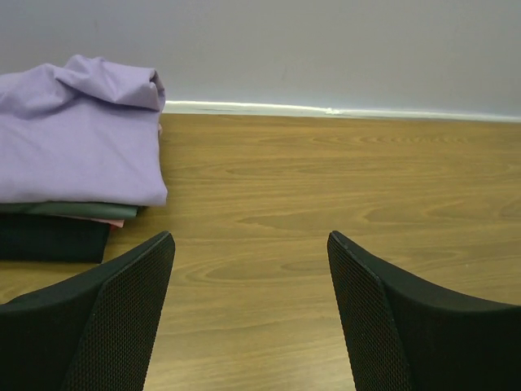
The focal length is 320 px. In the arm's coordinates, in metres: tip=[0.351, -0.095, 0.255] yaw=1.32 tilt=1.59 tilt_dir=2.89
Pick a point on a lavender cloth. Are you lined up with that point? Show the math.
Lavender cloth: at (80, 138)
Spot straight below the gripper: (222, 366)
Gap right in the picture ≈ -0.183 m
Gap up in the picture ≈ 0.203 m
Picture right, in the arm's axes = (cos(yaw), sin(yaw)) = (cos(1.32), sin(1.32)) = (0.248, 0.969)
Picture up, in the arm's axes = (-sin(yaw), cos(yaw)) = (-0.969, 0.248)
Move = gap right × picture right + gap up × picture up = -0.183 × (0.248, 0.969) + 0.203 × (-0.969, 0.248) = (-0.242, -0.127) m
New position = tip + move = (0.351, -0.095) + (-0.242, -0.127) = (0.109, -0.222) m
Length of the move = √((-0.242)² + (-0.127)²) = 0.273 m
Lined up (within 0.02 m)? 0.273 ≥ 0.02, so no
